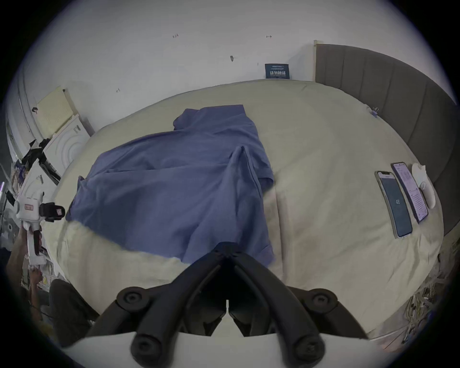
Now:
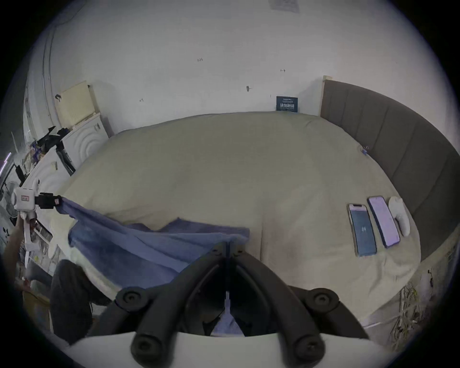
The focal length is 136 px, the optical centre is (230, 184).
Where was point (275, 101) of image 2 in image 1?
[264, 69]
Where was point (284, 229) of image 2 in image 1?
[311, 212]
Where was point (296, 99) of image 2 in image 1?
[287, 66]
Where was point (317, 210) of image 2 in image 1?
[345, 180]
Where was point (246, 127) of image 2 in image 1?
[235, 95]
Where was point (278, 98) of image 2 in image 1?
[267, 65]
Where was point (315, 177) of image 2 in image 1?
[331, 139]
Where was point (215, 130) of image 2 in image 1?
[200, 103]
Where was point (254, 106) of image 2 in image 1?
[241, 76]
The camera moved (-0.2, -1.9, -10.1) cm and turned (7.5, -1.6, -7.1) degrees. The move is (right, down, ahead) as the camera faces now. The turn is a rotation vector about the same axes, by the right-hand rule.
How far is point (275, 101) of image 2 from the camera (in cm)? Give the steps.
In image 1: (264, 69)
Lens distortion: too large to triangulate
Depth ≈ 89.0 cm
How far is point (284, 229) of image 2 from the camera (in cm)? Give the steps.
In image 1: (311, 212)
Lens distortion: too large to triangulate
Depth ≈ 25.7 cm
